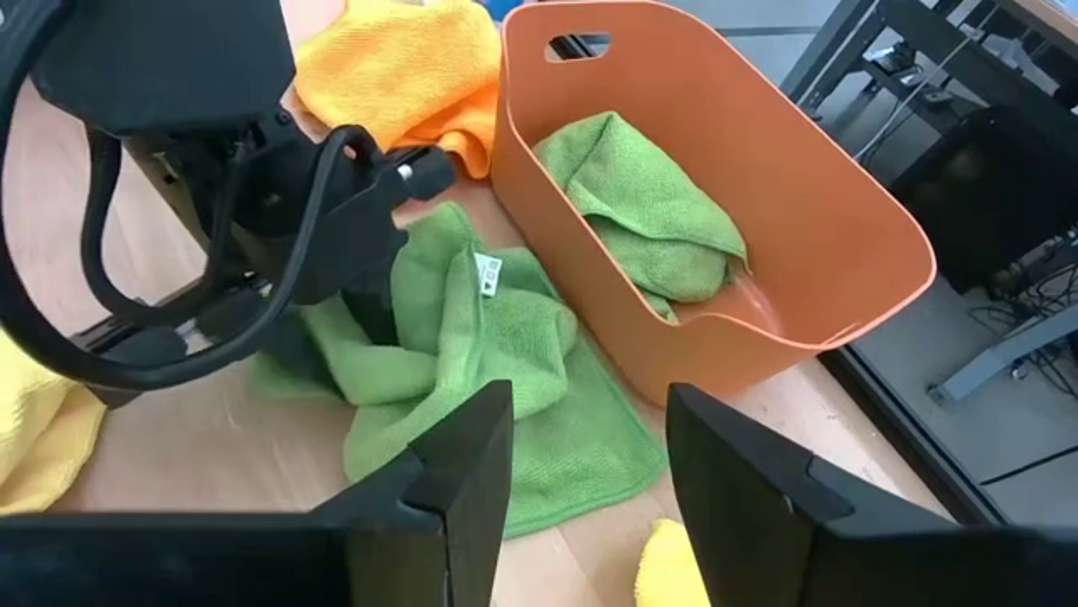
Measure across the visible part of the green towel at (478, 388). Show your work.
Physical span ≈ 14.4 cm
Opposite edges: (349, 474), (576, 325)
Span in pixels = sqrt((576 - 349)^2 + (474 - 325)^2) = 272 px
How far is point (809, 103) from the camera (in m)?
2.248
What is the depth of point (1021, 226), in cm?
203.8
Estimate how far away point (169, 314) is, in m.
0.204
